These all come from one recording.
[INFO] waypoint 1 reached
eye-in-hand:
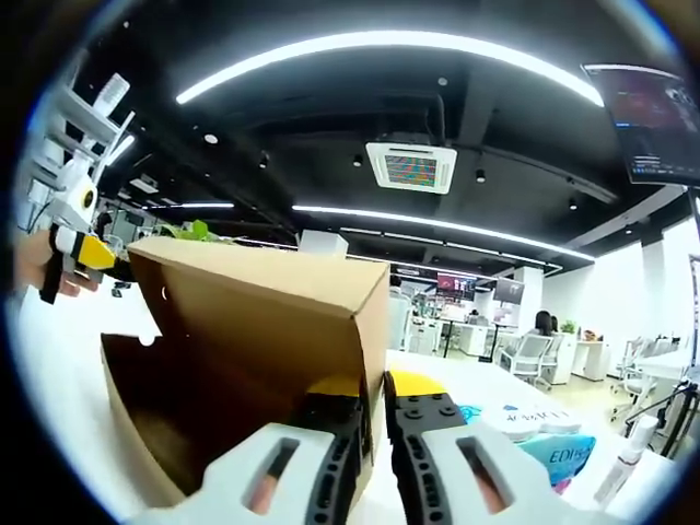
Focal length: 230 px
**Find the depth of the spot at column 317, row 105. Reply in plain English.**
Judging by eye, the spot at column 317, row 105 is 2.03 m from the camera.

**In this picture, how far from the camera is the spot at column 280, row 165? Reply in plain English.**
Seen from the camera, the spot at column 280, row 165 lies at a depth of 3.16 m.

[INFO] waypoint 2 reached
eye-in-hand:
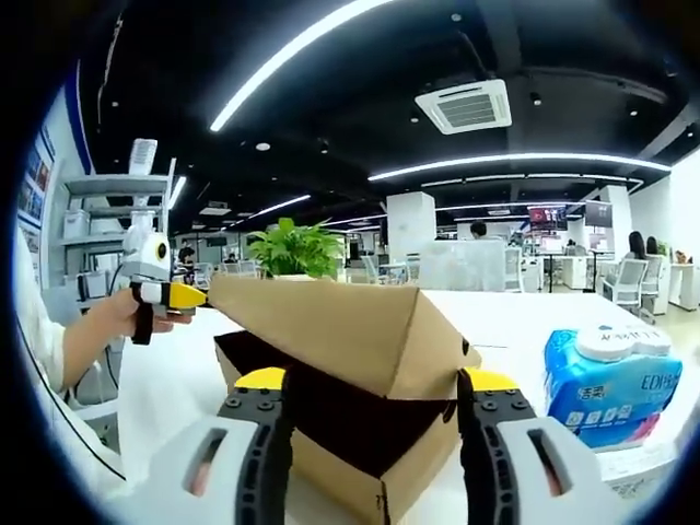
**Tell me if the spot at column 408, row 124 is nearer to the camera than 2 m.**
No

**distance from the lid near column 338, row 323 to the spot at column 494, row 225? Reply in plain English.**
The vector from the lid near column 338, row 323 to the spot at column 494, row 225 has a length of 5.65 m.

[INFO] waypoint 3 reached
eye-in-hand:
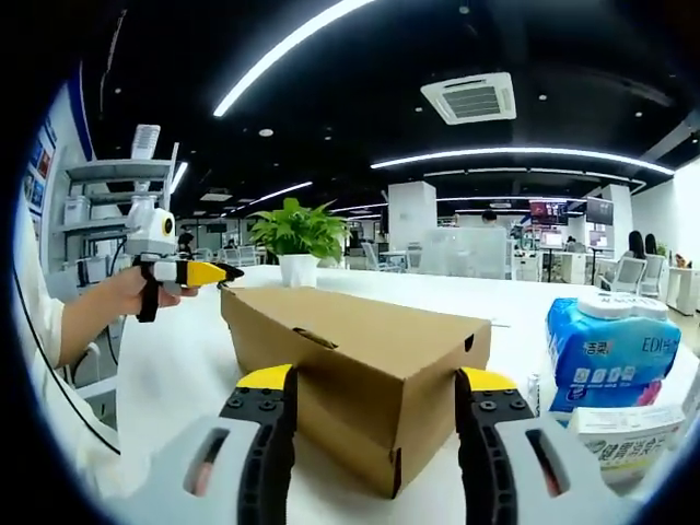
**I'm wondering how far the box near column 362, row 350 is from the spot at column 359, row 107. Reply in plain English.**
A string stretched from the spot at column 359, row 107 to the box near column 362, row 350 would measure 3.21 m.

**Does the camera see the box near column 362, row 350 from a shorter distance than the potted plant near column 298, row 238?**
Yes

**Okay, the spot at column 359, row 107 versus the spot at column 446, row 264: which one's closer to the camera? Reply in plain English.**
Of the spot at column 359, row 107 and the spot at column 446, row 264, the one in front from the camera's view is the spot at column 446, row 264.

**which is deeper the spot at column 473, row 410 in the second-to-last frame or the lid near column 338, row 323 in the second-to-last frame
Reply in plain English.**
Given the spot at column 473, row 410 in the second-to-last frame and the lid near column 338, row 323 in the second-to-last frame, the farther one from the lens is the lid near column 338, row 323 in the second-to-last frame.

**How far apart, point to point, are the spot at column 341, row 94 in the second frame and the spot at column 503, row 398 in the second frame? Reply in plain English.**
The real-world distance between the spot at column 341, row 94 in the second frame and the spot at column 503, row 398 in the second frame is approximately 2.90 m.

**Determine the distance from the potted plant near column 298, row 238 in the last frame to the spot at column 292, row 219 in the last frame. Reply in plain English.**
The direct distance between the potted plant near column 298, row 238 in the last frame and the spot at column 292, row 219 in the last frame works out to 0.07 m.

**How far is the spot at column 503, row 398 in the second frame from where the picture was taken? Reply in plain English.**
The spot at column 503, row 398 in the second frame lies at roughly 0.07 m from the camera.

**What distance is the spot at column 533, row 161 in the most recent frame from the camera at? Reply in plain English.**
Measured from the camera, the spot at column 533, row 161 in the most recent frame is 3.46 m away.

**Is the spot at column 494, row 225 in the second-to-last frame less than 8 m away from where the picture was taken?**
Yes

